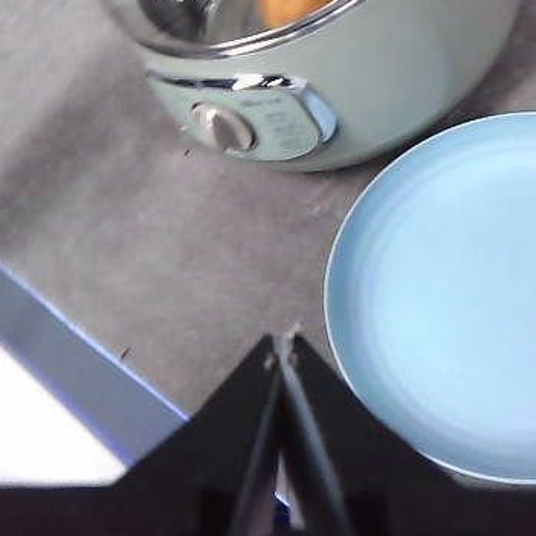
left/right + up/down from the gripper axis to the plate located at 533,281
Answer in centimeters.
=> It's 13.4 cm right and 9.1 cm down.
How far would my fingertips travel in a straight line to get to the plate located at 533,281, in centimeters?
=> About 26.8 cm.
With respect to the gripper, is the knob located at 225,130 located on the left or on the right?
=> Left, no doubt.
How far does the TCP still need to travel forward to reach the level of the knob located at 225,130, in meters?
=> Approx. 0.271 m.
